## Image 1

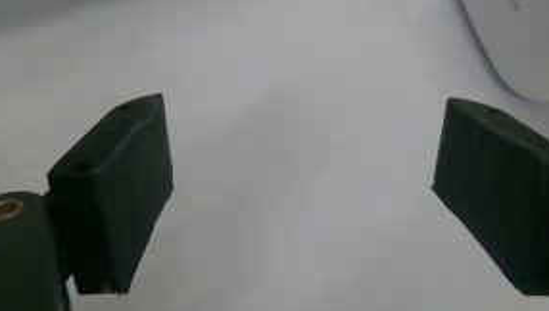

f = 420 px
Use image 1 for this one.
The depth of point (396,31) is 0.226 metres.
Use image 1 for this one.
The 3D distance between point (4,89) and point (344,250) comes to 0.142 metres.
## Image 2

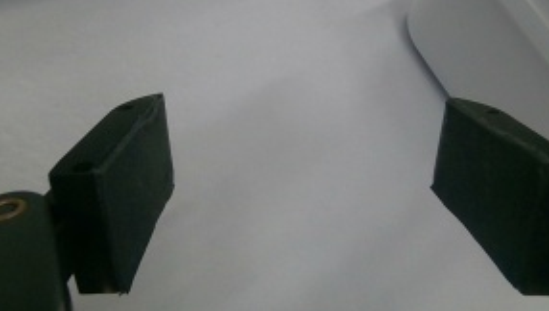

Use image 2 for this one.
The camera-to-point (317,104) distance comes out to 0.184 metres.
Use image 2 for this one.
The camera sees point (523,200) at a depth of 0.079 metres.
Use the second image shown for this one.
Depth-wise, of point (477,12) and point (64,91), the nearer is point (64,91).
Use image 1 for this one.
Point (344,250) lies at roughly 0.166 metres from the camera.
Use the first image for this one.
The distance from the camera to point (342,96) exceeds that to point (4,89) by 0.045 metres.
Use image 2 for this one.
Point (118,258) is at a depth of 0.076 metres.
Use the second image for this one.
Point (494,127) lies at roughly 0.086 metres from the camera.
